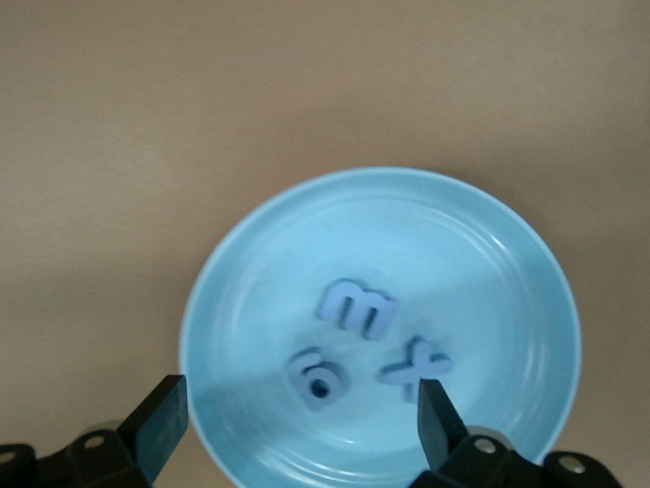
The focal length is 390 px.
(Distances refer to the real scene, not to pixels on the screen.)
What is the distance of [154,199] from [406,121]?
0.135 metres

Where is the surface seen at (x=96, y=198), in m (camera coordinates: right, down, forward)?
(-0.121, -0.026, 0.205)

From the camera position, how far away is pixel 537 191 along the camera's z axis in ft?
0.663

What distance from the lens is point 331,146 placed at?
19.9cm

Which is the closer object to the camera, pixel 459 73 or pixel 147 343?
pixel 459 73

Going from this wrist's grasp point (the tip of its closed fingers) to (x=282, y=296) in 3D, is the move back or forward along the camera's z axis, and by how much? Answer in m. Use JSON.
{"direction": "forward", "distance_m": 0.042}

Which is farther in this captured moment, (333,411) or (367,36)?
(333,411)

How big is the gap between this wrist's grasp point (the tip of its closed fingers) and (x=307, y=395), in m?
0.052

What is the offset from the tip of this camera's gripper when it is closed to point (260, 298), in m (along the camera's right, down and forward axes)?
(-0.025, -0.036, 0.041)

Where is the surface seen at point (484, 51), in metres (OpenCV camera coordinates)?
(0.077, -0.096, 0.190)

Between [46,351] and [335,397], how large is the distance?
16.5 centimetres

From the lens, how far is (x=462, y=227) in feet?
0.637

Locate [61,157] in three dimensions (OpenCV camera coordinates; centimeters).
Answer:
(-13.7, -4.7, 20.1)

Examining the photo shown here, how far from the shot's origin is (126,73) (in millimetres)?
193

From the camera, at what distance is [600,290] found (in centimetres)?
21.1

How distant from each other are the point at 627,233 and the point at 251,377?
8.43 inches

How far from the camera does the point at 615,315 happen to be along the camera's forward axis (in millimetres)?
214

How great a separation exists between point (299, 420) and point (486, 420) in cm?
10.5

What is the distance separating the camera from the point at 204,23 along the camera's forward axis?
189mm

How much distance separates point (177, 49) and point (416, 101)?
12.1 cm

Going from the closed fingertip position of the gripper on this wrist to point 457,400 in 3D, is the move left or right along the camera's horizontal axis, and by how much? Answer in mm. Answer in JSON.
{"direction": "right", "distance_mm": 83}

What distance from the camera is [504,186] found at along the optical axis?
0.663 feet

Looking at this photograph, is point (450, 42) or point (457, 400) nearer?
point (450, 42)

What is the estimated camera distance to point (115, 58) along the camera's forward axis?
0.192 meters

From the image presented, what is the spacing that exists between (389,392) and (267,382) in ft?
0.222
